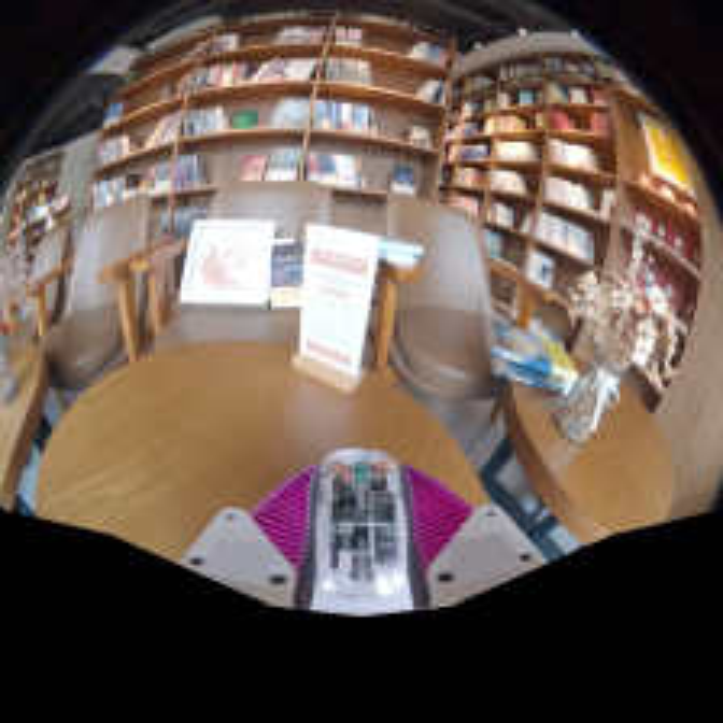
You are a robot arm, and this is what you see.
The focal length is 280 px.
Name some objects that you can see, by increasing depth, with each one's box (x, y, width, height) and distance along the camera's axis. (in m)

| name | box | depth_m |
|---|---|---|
| small round wooden table | [36, 342, 451, 220] | 0.247 |
| white menu sign | [300, 223, 81, 151] | 0.340 |
| glass vase | [552, 345, 77, 97] | 0.356 |
| white framed picture | [181, 219, 93, 88] | 0.802 |
| book | [271, 245, 32, 62] | 0.843 |
| brown leather chair | [132, 181, 200, 171] | 0.857 |
| brown leather chair | [387, 194, 117, 206] | 0.920 |
| book | [265, 148, 35, 33] | 1.392 |
| book | [242, 155, 23, 26] | 1.524 |
| book | [391, 165, 25, 32] | 1.650 |
| book | [526, 252, 29, 38] | 1.996 |

